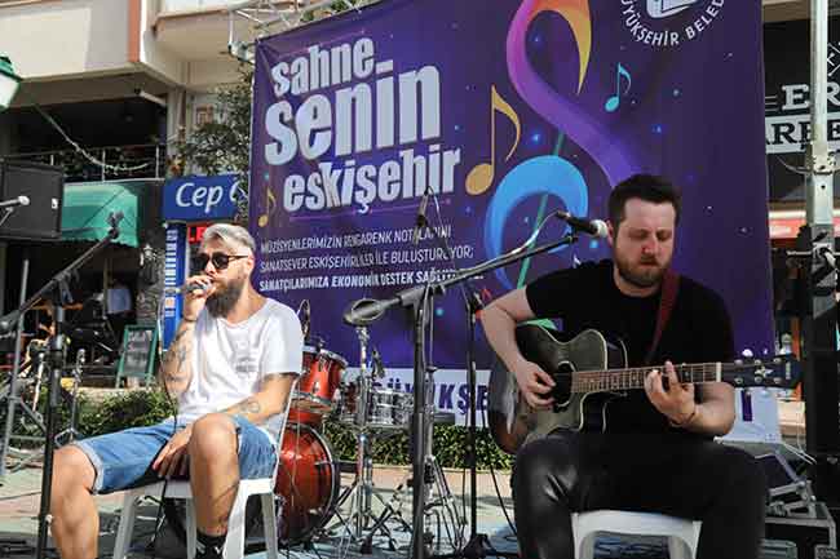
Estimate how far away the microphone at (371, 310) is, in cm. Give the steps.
Edges: (351, 325), (395, 297)
Physical size parallel to the image plane ≈ 16.2 cm
Size in the image = √((395 − 351)² + (325 − 297)²) = 52 px
Focal length ≈ 780 px
Depth = focal length × physical size / size in the image = 780 × 16.2 / 52 = 243.0 cm
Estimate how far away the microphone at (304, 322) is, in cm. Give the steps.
Edges: (306, 299), (306, 341)
Physical size parallel to the image plane ≈ 28.1 cm
Size in the image = 341 − 299 = 42 px
Depth = focal length × physical size / size in the image = 780 × 28.1 / 42 = 521.9 cm
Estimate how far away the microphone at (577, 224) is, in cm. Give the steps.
Edges: (553, 215), (608, 227)
Physical size parallel to the image plane ≈ 19.7 cm
Size in the image = √((608 − 553)² + (227 − 215)²) = 56 px
Depth = focal length × physical size / size in the image = 780 × 19.7 / 56 = 274.4 cm
